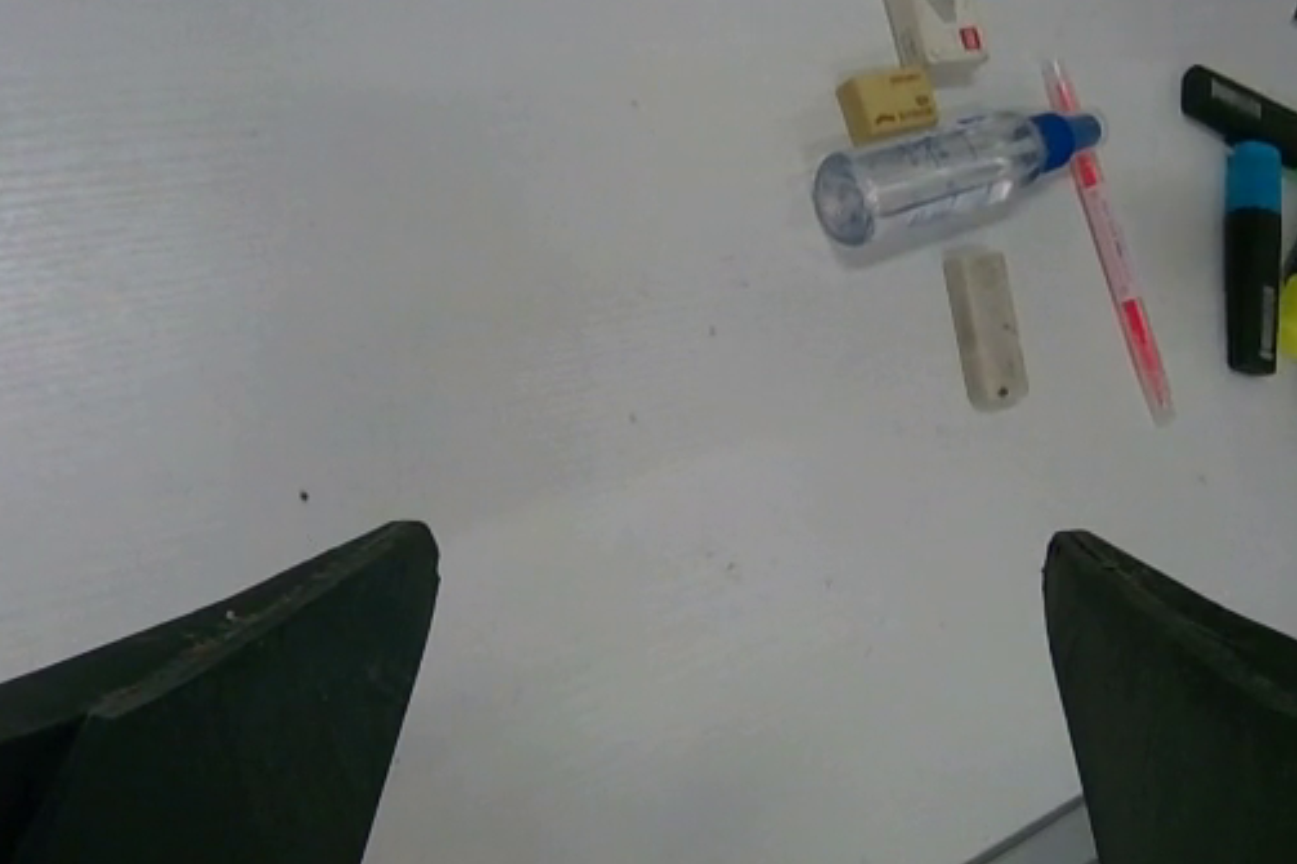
### The pale eraser stick width?
Best guess: 2.4 cm.

### What is the longest measurement of the pale eraser stick?
Roughly 5.9 cm.

### Depth estimate for the pale eraser stick, please.
About 36.1 cm from the camera.

